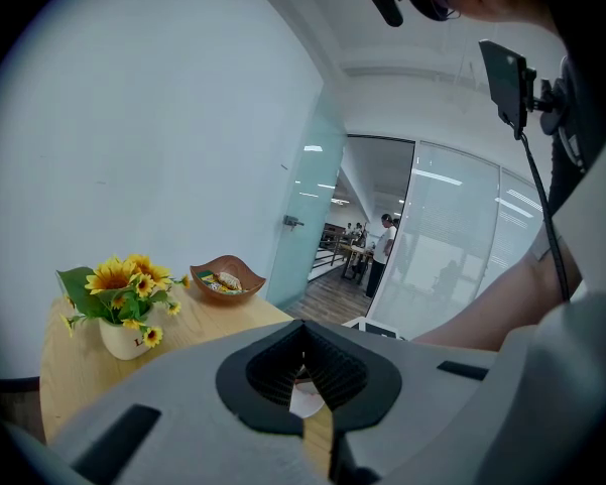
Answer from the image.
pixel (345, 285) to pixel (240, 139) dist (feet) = 9.6
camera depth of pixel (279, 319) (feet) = 1.4
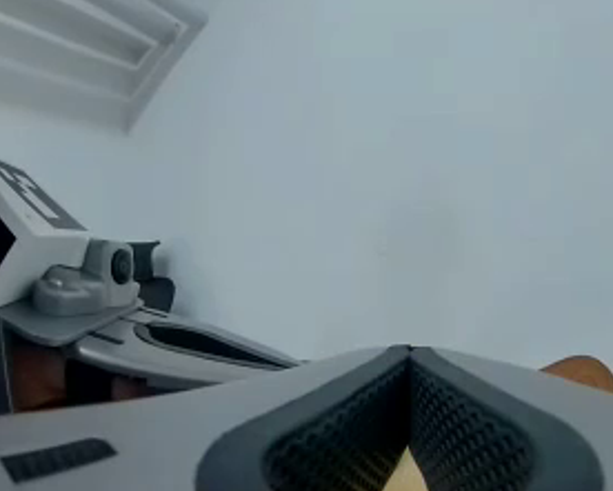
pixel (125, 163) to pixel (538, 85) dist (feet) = 5.8
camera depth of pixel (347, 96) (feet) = 3.3
